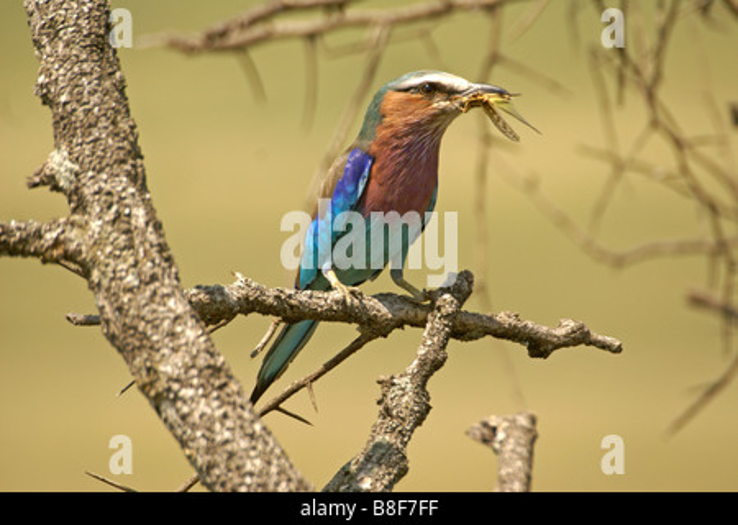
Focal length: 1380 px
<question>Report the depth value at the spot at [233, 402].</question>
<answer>About 69.4 cm.</answer>
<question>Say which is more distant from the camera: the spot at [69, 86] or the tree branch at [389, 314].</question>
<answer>The tree branch at [389, 314].</answer>
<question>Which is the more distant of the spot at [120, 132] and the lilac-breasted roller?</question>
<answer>The lilac-breasted roller.</answer>
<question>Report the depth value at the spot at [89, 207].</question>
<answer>About 72.3 cm.</answer>
